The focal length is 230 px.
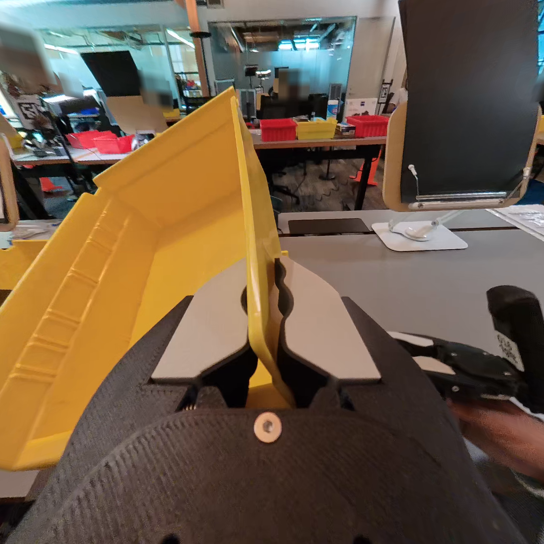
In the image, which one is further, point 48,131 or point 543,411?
point 48,131

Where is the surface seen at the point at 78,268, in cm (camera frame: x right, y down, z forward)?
(-19.3, -0.4, 22.7)

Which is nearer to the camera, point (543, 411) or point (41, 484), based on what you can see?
point (543, 411)

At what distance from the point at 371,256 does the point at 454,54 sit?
0.462 m

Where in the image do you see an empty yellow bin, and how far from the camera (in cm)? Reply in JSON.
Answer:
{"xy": [176, 241], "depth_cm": 30.7}

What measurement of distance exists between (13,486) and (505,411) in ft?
1.766

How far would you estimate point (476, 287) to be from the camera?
514 millimetres

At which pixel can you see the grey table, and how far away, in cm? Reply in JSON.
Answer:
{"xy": [412, 279], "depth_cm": 54.1}

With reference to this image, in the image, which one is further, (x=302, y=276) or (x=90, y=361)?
(x=90, y=361)

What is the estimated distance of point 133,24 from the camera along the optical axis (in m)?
4.789

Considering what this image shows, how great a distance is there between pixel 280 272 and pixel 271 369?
1.85 inches

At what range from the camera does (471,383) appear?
21.6cm

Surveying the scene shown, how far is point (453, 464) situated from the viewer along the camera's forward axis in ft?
0.156

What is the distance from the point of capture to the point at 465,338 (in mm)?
414

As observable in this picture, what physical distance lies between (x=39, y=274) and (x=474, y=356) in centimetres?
44.0

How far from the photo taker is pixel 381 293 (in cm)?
50.9

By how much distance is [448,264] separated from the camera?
0.587 metres

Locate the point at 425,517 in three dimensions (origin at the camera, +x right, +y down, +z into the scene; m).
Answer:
(0.026, 0.042, 0.039)

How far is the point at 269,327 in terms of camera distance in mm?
94
